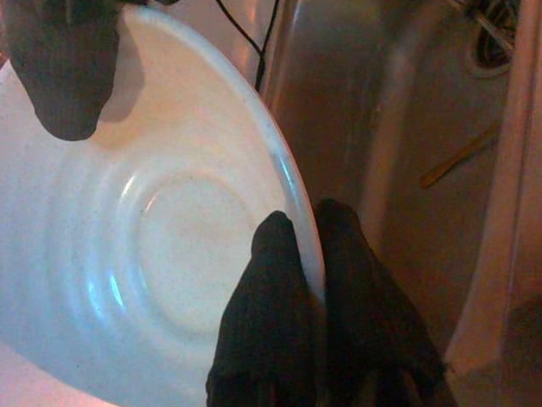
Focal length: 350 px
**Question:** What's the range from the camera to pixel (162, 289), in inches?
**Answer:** 6.1 inches

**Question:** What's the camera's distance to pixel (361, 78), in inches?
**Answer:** 19.2 inches

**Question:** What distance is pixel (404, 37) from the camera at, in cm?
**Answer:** 46.5 centimeters

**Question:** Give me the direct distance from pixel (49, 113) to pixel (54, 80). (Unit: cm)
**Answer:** 1.3 centimeters

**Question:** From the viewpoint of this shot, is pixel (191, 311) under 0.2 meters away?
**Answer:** yes

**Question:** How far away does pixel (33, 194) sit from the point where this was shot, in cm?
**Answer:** 15.8 centimeters

